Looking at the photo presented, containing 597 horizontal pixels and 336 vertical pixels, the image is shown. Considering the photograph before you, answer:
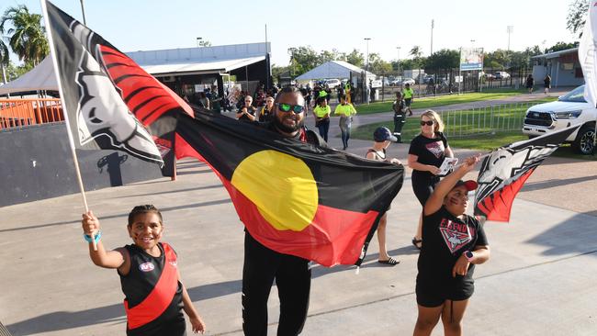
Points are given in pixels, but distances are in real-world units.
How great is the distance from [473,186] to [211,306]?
108 inches

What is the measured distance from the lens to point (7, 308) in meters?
4.65

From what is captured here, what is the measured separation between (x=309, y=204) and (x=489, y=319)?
216 centimetres

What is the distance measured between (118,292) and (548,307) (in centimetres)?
425

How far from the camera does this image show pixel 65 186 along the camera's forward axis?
9.71m

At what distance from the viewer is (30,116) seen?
376 inches

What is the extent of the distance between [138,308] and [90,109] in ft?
3.92

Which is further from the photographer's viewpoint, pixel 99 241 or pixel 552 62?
pixel 552 62

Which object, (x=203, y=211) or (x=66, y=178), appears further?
(x=66, y=178)

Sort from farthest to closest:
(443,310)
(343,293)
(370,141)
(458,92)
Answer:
1. (458,92)
2. (370,141)
3. (343,293)
4. (443,310)

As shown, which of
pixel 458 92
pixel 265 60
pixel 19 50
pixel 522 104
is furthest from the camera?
pixel 19 50

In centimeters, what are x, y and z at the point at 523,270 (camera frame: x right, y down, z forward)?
(247, 113, 516)

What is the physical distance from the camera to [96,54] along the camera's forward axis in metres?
2.82

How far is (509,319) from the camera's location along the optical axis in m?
4.13

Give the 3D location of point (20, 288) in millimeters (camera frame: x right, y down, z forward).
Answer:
(-3038, 1321, 5129)

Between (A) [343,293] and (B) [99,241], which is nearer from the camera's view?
(B) [99,241]

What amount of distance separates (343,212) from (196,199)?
5914mm

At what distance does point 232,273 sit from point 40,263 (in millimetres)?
2521

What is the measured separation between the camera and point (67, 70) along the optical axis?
8.79 ft

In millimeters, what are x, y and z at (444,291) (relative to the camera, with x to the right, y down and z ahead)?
(979, 826, 3135)

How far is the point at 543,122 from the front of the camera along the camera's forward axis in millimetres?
12438

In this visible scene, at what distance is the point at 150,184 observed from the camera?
1045cm

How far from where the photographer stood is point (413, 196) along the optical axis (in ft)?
28.0
